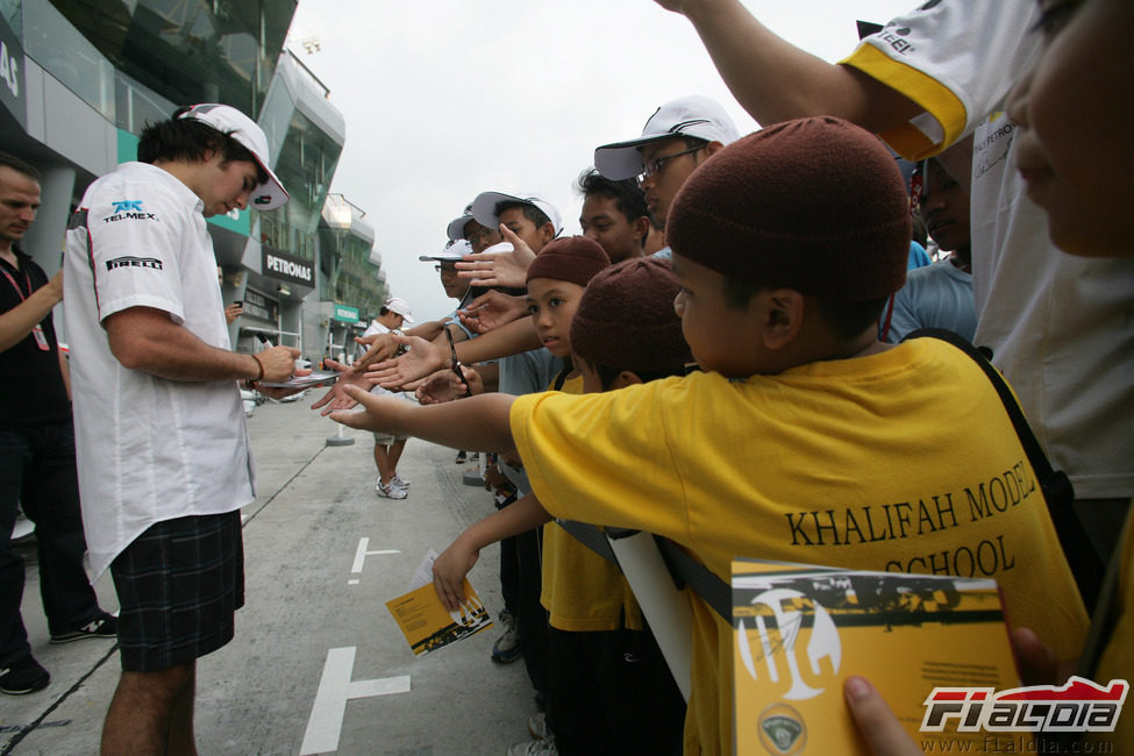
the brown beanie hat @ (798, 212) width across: 185 mm
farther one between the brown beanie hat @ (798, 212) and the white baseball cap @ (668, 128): The white baseball cap
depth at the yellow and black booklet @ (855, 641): 428 mm
